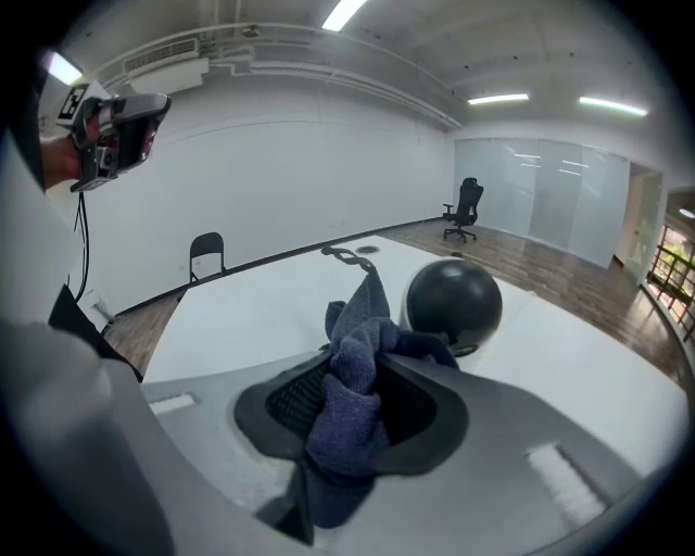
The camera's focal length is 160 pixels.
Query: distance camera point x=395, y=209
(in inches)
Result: 129.2 inches
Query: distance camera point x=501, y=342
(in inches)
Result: 5.7 inches
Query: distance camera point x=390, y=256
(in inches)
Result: 15.6 inches
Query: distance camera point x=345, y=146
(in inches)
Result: 89.7 inches
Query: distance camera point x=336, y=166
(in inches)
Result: 92.7 inches
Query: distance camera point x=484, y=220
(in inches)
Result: 130.5 inches
